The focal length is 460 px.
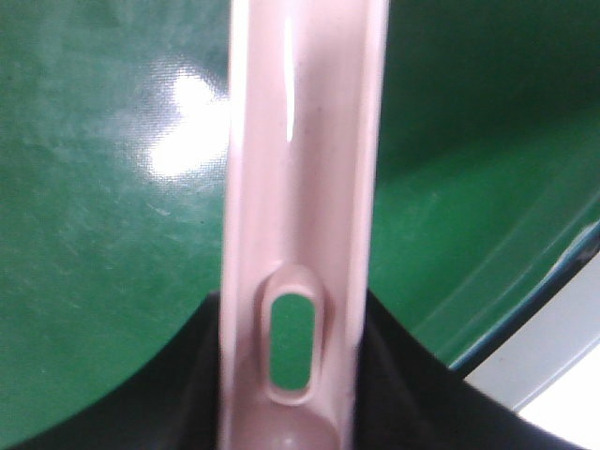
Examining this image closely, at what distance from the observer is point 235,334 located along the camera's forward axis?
0.09m

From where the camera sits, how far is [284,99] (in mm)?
114

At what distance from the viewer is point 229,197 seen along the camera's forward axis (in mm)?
106

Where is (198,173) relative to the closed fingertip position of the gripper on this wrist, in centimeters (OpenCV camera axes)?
(-3.7, -4.3, 7.3)

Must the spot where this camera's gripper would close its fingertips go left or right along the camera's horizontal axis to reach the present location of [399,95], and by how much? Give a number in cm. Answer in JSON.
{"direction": "right", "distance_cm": 4.2}

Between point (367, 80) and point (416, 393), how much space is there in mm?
67

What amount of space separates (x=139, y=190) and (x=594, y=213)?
18.4 cm

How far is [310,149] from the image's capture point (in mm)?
114

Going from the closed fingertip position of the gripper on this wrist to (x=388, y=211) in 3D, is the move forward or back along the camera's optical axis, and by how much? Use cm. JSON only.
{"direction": "forward", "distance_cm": 7.3}

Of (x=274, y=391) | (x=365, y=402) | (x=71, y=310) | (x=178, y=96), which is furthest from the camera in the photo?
(x=71, y=310)

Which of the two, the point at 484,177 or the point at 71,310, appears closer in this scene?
the point at 484,177

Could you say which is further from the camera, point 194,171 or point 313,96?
point 194,171

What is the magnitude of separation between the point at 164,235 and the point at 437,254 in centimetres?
12.0

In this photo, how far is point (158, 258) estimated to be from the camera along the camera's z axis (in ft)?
0.70

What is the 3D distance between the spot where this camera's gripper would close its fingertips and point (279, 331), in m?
0.13

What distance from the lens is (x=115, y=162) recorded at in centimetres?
19.4

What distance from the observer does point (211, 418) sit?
0.213 feet

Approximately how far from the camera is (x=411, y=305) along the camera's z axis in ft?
0.70

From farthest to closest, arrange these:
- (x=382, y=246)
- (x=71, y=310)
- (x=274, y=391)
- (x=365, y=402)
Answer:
(x=71, y=310)
(x=382, y=246)
(x=274, y=391)
(x=365, y=402)

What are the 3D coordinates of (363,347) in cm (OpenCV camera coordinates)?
(1.5, 2.7, 8.9)

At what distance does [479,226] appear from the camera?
191mm

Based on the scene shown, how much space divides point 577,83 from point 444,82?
0.150 feet

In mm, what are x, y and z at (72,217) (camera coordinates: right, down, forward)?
(-96, 6, 209)

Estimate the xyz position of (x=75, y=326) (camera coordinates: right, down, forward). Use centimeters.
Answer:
(-10.8, 6.3, 23.9)

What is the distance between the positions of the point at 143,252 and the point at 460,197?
0.14 meters

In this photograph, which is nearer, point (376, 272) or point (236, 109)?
point (236, 109)

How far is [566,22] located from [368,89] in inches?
3.79
